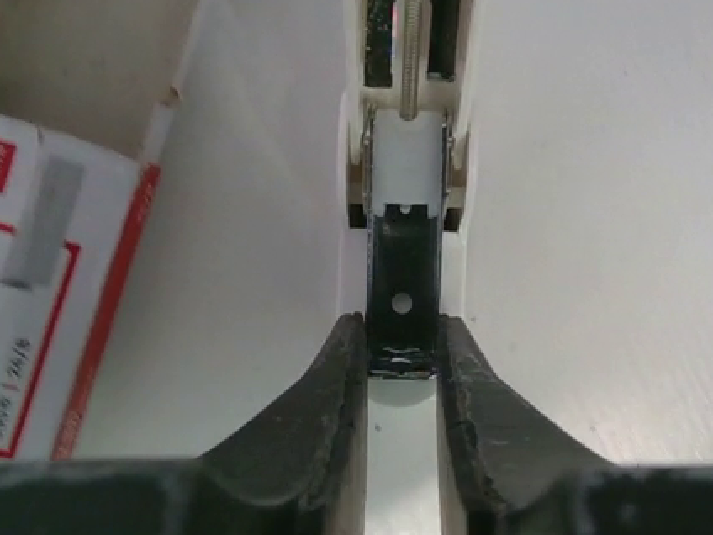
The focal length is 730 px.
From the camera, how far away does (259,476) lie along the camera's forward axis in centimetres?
7.5

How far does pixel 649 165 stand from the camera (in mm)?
166

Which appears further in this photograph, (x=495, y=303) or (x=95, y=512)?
(x=495, y=303)

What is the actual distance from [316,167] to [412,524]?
0.08 meters

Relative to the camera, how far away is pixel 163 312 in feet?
0.52

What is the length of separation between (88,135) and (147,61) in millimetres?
20

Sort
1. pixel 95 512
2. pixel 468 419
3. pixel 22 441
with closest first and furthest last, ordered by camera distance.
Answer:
pixel 95 512 < pixel 468 419 < pixel 22 441

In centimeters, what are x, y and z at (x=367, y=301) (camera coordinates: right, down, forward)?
(0.3, 0.7, 14.7)

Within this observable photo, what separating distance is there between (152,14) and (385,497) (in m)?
0.12

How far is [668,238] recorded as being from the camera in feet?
0.55

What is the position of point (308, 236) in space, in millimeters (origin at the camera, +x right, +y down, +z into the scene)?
(-10, -7, 161)

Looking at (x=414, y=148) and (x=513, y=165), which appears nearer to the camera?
(x=414, y=148)

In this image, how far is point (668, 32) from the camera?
0.17 meters

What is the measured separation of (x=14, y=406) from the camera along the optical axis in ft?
0.47

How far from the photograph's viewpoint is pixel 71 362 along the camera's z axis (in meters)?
0.14

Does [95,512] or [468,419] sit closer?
[95,512]

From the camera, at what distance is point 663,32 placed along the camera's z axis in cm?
16.6

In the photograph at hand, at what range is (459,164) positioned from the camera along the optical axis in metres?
0.15

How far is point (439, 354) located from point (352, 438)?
3.8cm

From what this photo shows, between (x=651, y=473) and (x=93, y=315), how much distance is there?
0.13m

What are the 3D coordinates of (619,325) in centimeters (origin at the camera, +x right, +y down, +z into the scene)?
(6.2, 1.4, 16.6)

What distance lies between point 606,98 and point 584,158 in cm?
1.5

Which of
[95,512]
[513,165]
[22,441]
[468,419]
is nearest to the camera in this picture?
[95,512]
